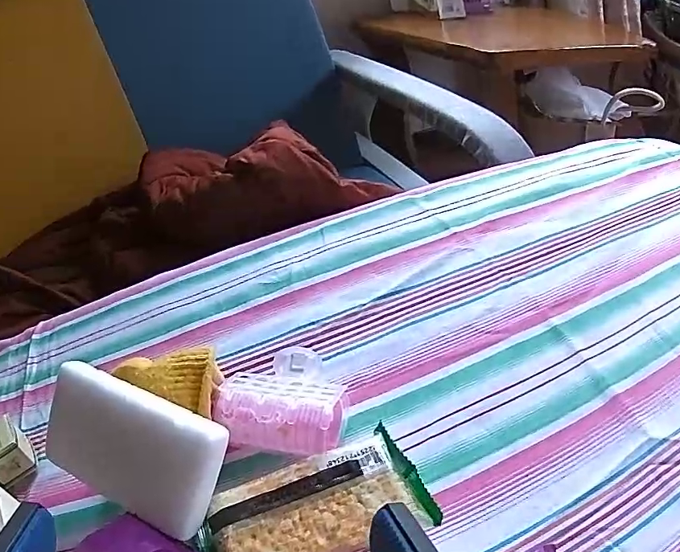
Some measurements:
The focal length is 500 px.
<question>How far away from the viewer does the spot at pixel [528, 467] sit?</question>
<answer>23.1 centimeters</answer>
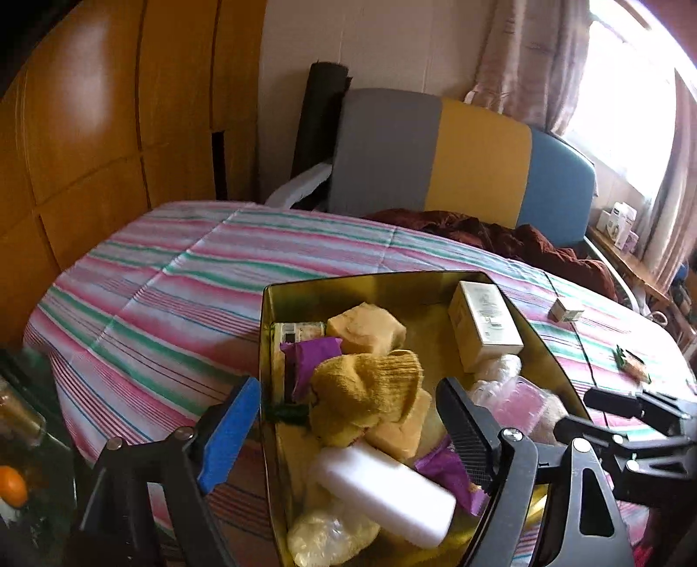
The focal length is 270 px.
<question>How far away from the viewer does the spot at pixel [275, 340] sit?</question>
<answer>25.5 centimeters</answer>
